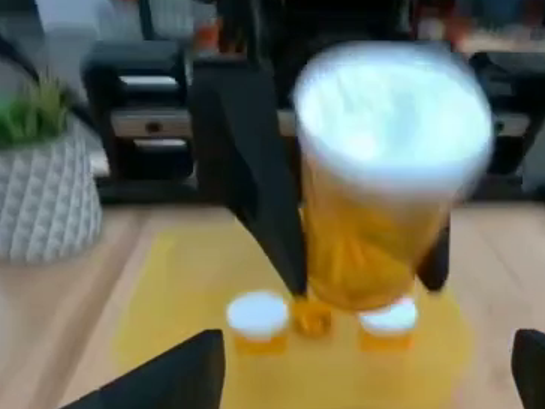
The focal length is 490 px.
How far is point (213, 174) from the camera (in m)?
0.183
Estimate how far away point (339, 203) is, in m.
0.112
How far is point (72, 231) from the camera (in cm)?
52.4
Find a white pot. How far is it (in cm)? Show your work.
Location: (27, 186)
Edges: (18, 148), (36, 261)
Size in pixels = √((36 − 18)² + (261 − 148)²) = 114 px
Actual size ≈ 12.1 cm
Depth = focal length × actual size ÷ size in pixels = 490 × 12.1 ÷ 114 = 52.0 cm
